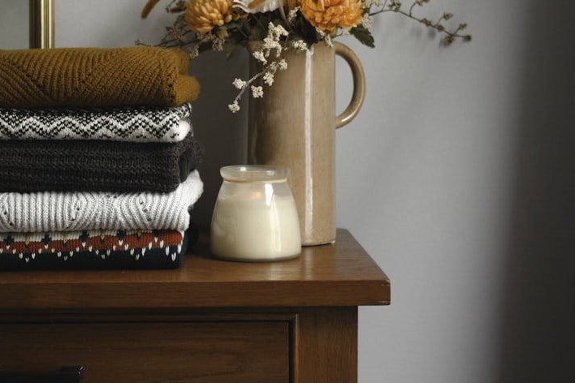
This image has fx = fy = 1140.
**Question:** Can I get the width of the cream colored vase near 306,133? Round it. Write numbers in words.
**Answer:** Eleven centimetres.

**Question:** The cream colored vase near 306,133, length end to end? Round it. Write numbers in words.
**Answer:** Twenty-one centimetres.

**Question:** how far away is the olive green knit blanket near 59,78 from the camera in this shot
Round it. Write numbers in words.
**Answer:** One hundred ten centimetres.

